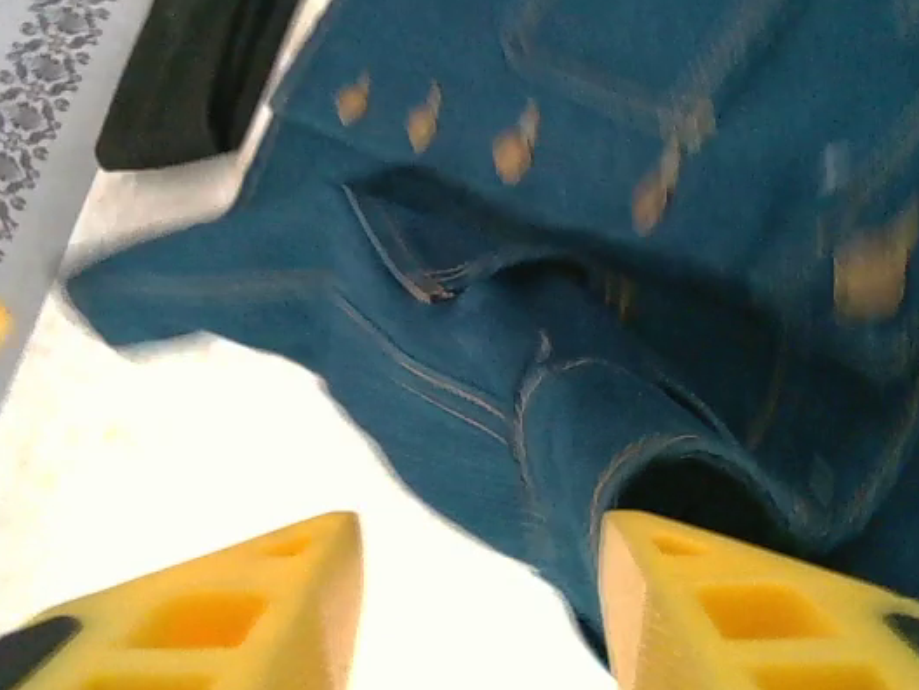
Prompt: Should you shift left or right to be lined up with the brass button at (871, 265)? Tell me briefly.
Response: Right, judging by the image.

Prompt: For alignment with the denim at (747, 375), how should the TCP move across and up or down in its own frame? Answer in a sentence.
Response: Move the gripper 7.5 centimetres right and 3.4 centimetres down.

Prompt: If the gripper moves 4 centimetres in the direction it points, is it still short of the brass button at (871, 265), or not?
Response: yes

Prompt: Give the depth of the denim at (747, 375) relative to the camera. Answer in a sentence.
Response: That's 19.3 centimetres.

